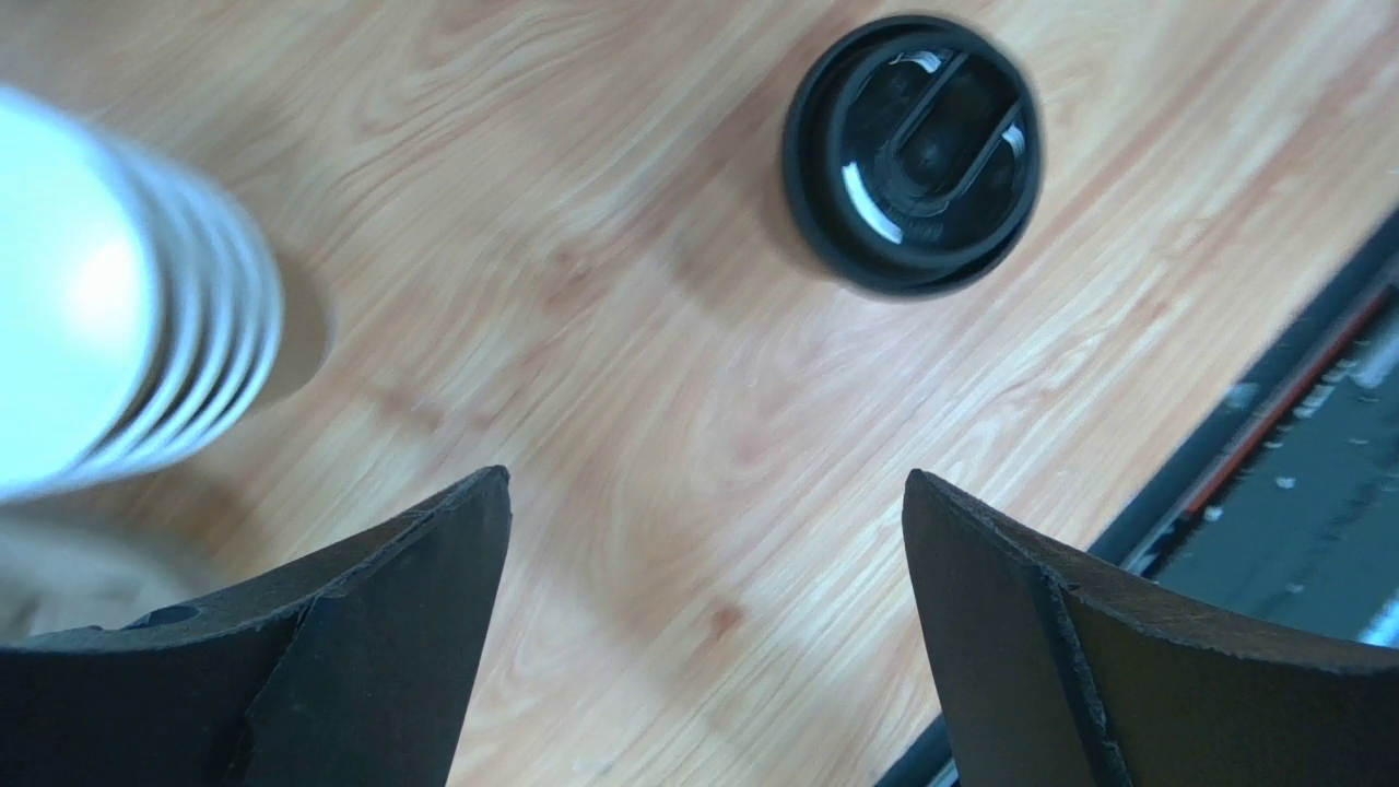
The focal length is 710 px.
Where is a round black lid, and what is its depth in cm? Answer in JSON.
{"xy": [910, 145], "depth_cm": 21.7}
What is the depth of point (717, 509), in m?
0.324
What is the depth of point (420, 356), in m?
0.299
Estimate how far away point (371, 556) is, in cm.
9.4
